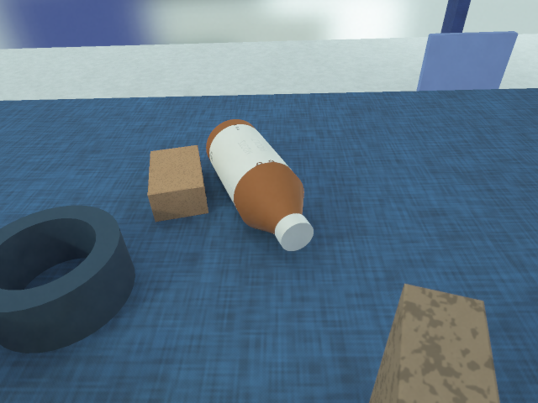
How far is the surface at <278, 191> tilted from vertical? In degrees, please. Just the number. 60
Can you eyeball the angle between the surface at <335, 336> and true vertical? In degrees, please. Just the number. 90
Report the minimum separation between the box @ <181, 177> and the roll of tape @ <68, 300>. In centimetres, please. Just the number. 4.6
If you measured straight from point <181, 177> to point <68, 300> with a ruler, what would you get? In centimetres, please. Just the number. 16.4
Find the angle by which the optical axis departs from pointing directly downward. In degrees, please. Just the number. 53
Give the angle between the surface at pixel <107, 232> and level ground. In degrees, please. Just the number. 0
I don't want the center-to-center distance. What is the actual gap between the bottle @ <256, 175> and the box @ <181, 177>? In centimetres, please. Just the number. 0.9
